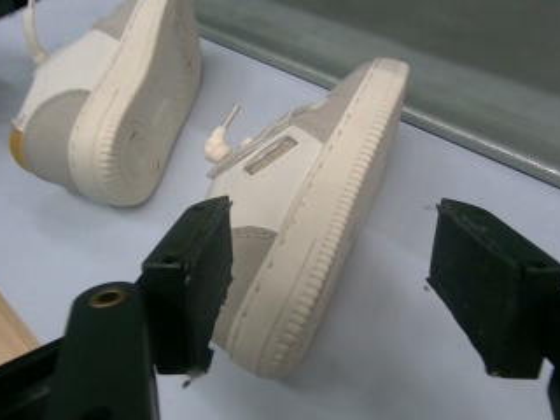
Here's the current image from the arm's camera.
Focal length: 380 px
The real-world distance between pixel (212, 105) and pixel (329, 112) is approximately 0.143 m.
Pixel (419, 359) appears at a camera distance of 0.162 m.
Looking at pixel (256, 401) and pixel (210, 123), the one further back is pixel (210, 123).
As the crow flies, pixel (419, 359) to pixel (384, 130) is 0.099 m.
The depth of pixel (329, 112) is 0.157 m.
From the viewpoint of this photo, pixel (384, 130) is 0.148 m away.
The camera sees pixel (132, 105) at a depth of 0.197 m.
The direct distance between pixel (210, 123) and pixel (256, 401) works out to 0.180 m.
